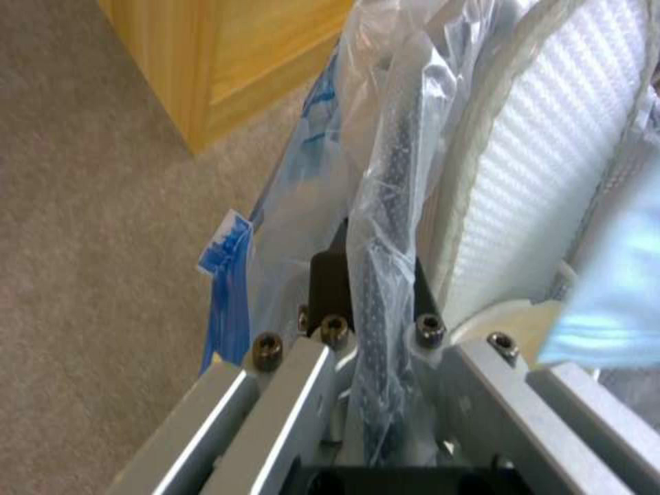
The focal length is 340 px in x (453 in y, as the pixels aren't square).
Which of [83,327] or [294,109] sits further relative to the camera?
[294,109]

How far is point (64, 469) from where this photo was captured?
0.415m

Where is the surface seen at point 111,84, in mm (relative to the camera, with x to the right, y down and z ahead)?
(-364, -208, 556)

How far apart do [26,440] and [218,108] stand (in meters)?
0.413

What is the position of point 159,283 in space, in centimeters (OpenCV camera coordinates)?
(-26.4, 4.0, 51.9)

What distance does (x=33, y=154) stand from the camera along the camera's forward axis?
1.647 ft

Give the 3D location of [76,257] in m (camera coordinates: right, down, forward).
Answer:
(-0.369, 0.009, 0.486)

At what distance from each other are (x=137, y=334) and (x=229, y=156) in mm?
282

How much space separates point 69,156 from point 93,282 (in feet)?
0.535

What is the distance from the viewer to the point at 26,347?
0.435 m

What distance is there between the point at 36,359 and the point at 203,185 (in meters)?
0.297

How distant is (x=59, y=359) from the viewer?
1.457ft

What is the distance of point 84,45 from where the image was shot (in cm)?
54.0

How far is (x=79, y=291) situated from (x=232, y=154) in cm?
29.6

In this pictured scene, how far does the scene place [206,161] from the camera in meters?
0.608

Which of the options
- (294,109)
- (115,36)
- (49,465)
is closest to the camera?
(49,465)

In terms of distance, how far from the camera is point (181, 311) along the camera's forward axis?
520 millimetres

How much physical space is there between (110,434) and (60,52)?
44.7cm

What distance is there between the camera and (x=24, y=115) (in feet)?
1.635

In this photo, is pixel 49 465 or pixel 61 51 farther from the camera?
pixel 61 51

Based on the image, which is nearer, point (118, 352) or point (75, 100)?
point (118, 352)

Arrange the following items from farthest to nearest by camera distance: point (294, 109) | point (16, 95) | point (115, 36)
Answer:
point (294, 109), point (115, 36), point (16, 95)

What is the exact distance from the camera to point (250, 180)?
63.3 cm
